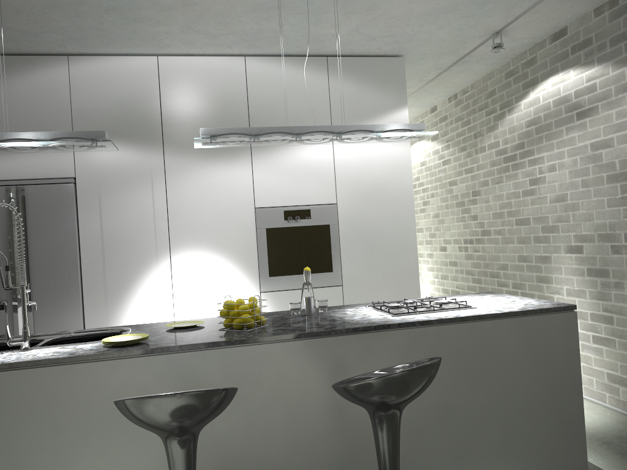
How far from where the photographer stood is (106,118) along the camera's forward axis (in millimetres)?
4266

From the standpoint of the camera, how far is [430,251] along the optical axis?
7.16 metres

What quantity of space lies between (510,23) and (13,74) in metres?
3.84

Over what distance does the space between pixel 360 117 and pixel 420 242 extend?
3172 mm

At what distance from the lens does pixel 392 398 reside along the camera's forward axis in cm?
204

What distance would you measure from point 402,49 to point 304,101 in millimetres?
956

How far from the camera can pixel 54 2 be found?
3371 mm

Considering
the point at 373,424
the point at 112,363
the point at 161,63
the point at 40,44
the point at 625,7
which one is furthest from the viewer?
the point at 161,63

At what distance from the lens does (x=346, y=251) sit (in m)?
4.63

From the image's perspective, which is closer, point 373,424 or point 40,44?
point 373,424

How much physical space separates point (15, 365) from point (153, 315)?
6.40ft

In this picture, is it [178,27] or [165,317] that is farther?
[165,317]

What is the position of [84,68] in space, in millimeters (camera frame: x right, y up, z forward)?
(-1786, 1298, 4241)

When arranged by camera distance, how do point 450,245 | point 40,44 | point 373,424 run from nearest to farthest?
point 373,424, point 40,44, point 450,245

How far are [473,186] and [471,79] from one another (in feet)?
3.70

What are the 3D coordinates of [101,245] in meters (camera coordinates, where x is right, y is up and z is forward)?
(-1.65, -0.08, 4.24)

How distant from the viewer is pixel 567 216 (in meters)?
4.45

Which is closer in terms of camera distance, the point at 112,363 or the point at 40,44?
the point at 112,363

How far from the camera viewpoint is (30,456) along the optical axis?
236 cm

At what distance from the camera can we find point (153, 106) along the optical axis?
4.34m

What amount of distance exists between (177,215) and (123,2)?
1.61 metres

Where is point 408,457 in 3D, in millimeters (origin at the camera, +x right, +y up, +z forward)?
(475, -1111, 2710)

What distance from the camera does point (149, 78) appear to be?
4.34 m
